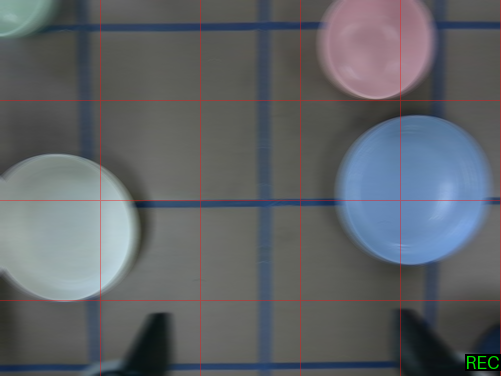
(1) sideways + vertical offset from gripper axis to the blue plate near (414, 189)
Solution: 213 mm right, then 17 mm up
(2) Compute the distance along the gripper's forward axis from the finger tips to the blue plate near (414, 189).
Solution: around 353 mm
